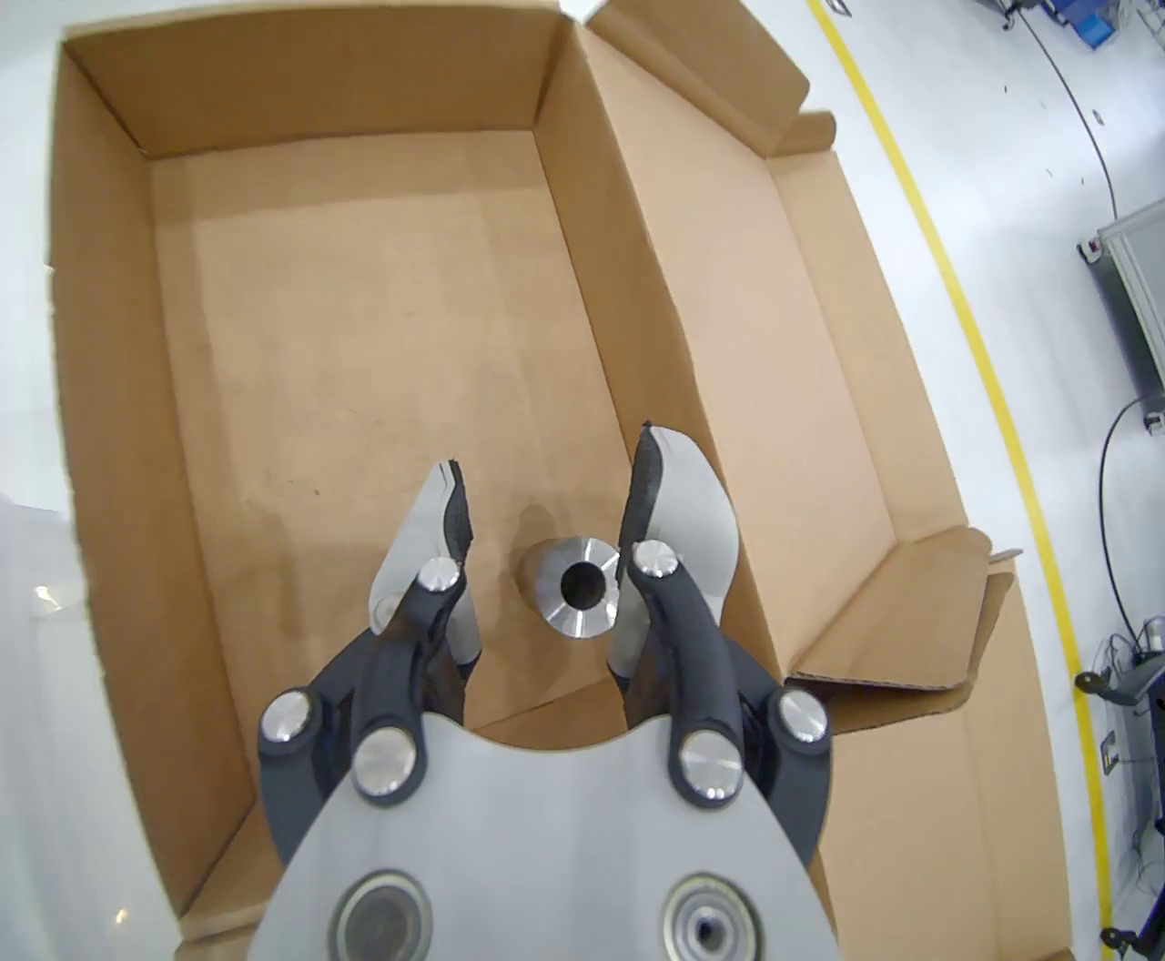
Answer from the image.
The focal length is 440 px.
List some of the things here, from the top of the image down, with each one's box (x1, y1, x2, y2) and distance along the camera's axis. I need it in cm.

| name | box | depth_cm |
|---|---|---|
| brown cardboard box | [51, 0, 994, 940] | 20.9 |
| metal cylinder | [518, 537, 619, 639] | 16.8 |

